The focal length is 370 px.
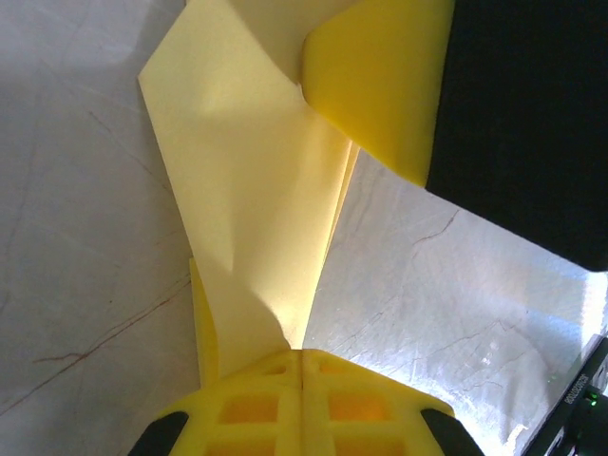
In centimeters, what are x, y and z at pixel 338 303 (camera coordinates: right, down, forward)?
(1.2, 2.2, 11.3)

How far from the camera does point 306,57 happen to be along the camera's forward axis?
8.2cm

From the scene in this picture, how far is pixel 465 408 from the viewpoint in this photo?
7.76 inches

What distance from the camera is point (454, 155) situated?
2.39 inches

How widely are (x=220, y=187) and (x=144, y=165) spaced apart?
1.6cm

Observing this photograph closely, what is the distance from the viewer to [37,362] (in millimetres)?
66

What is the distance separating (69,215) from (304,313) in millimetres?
63

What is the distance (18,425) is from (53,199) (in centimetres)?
4.1

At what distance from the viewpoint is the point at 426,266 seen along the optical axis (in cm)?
14.0

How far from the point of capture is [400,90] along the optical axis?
61 millimetres

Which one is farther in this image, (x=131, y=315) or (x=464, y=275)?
(x=464, y=275)

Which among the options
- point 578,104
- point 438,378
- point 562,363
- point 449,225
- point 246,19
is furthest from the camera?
point 562,363

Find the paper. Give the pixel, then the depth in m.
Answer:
[246,218], 0.084 m

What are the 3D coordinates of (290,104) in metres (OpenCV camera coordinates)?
(-0.002, -0.028, 0.085)

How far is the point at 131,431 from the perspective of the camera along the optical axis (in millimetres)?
80

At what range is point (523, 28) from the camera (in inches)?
1.96

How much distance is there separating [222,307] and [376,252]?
0.180 feet

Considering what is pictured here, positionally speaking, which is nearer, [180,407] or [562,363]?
[180,407]
